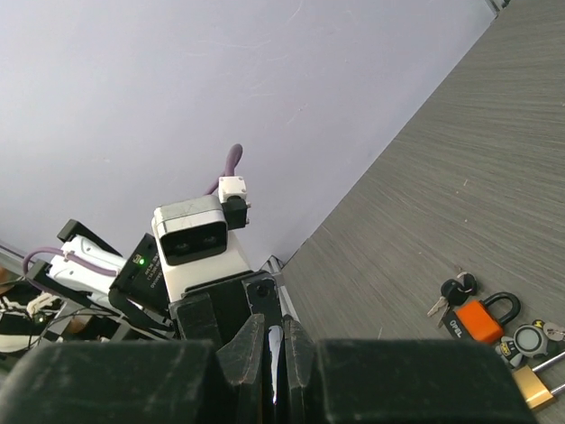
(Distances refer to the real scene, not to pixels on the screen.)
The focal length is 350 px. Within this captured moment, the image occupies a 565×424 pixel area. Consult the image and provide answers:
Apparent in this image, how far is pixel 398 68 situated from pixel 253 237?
1.322 feet

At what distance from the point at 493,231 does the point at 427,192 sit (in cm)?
10.6

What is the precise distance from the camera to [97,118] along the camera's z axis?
1.739ft

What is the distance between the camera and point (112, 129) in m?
0.538

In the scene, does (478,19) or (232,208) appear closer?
(232,208)

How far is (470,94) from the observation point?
0.476m

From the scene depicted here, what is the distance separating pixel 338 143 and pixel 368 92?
0.336 feet

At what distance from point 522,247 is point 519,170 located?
0.296ft

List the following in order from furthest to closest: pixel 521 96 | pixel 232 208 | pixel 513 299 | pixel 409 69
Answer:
1. pixel 409 69
2. pixel 521 96
3. pixel 513 299
4. pixel 232 208

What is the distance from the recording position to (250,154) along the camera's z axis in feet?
2.007

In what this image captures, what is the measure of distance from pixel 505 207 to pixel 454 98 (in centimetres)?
20.3

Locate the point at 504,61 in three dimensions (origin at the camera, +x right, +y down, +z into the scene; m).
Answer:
(0.291, -0.197, 0.457)

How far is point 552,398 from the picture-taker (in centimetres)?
26.0

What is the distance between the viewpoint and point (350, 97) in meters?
0.615

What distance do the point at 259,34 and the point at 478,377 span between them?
581 millimetres

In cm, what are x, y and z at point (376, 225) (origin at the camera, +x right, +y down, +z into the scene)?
(13.2, 2.0, 49.9)

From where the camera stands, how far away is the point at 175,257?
21.8 cm

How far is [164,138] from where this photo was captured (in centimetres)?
56.1

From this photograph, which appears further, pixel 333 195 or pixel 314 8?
pixel 333 195

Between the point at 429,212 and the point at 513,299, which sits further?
the point at 429,212

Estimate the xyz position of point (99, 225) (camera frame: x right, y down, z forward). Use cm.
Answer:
(-30.9, 2.2, 59.3)

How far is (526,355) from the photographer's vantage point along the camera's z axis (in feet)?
0.949

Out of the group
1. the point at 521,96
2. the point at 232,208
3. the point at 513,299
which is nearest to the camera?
the point at 232,208
